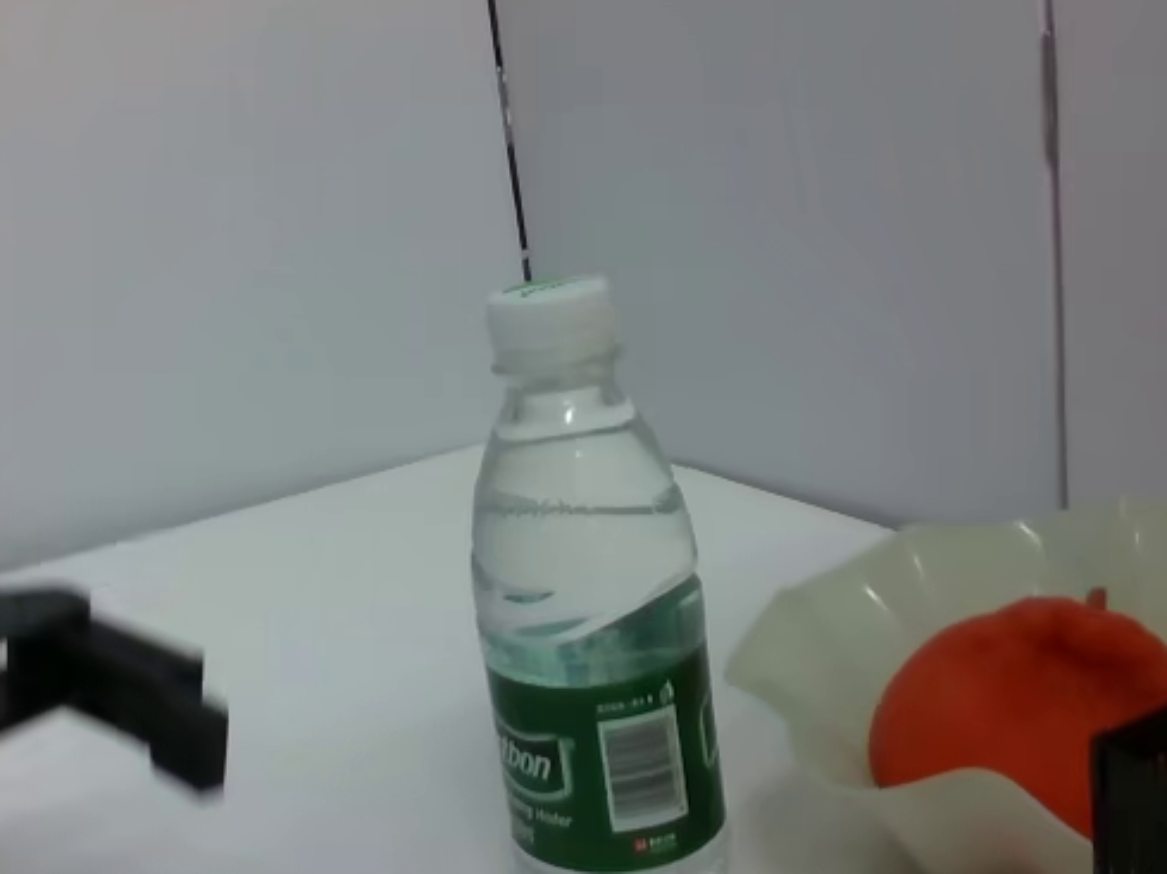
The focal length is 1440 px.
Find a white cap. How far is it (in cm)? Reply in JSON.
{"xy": [551, 325], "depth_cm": 34.3}
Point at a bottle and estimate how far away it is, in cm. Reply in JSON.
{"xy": [589, 591], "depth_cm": 35.4}
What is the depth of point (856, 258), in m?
0.64
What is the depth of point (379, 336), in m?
0.88
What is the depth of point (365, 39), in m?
0.83
